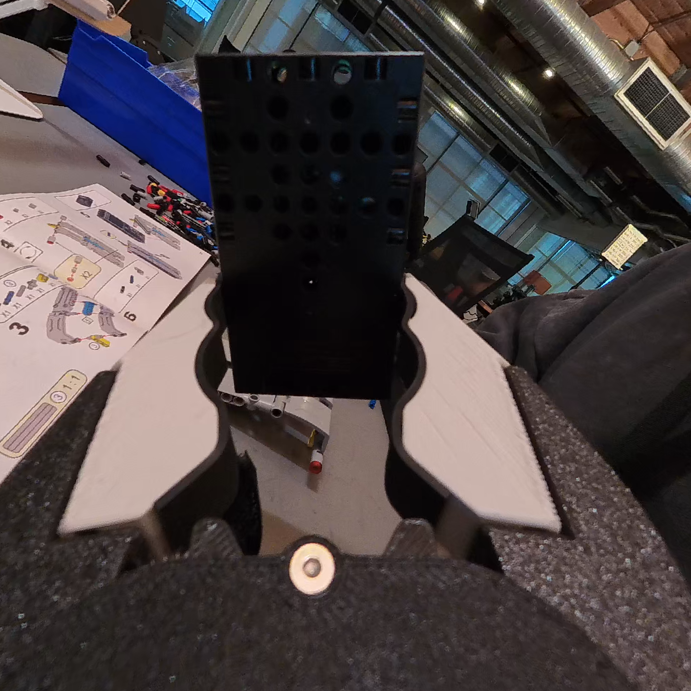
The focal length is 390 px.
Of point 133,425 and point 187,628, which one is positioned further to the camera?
point 133,425

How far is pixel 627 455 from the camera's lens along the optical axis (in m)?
0.273

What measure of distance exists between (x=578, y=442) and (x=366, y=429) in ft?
0.970

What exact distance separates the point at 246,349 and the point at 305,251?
42mm

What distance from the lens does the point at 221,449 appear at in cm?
7.2

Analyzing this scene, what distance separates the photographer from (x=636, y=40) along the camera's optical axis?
3545 mm

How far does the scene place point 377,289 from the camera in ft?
0.411

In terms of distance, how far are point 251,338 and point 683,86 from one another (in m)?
5.282

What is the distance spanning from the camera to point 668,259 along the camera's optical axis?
14.12 inches

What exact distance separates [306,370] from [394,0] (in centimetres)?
624.2

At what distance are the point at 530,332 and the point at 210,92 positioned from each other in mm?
394

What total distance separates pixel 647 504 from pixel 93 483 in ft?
0.986

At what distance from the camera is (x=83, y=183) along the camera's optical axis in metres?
0.350

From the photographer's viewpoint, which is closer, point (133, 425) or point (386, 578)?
point (386, 578)

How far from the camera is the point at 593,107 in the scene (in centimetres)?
357.9

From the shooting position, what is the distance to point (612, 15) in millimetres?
3456

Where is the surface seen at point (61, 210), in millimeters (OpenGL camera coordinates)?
(-217, 103, -276)

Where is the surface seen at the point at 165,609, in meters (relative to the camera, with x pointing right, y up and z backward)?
(-0.022, -0.032, -0.049)

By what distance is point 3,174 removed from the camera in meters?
0.276

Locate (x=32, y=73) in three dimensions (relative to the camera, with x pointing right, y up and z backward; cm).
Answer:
(-42.9, 37.4, -47.8)
